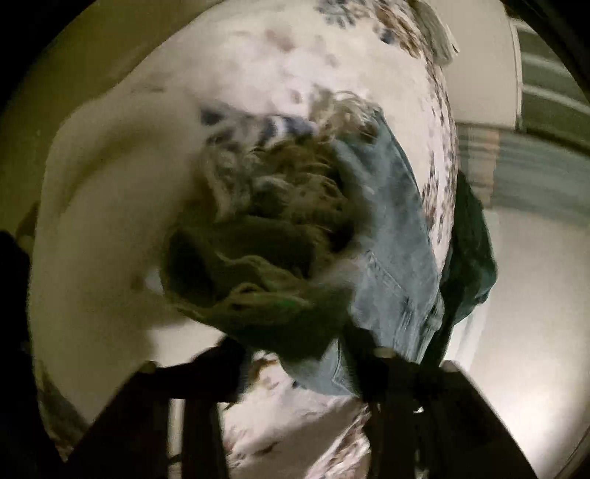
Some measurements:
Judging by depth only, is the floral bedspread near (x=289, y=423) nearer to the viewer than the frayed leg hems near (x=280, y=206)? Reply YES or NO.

NO

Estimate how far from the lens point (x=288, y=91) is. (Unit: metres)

0.11 m

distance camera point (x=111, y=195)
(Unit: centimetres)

6 cm

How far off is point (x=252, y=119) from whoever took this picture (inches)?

4 in

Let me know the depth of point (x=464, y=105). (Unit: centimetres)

90 cm

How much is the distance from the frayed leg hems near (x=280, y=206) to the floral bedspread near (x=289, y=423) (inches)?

8 in

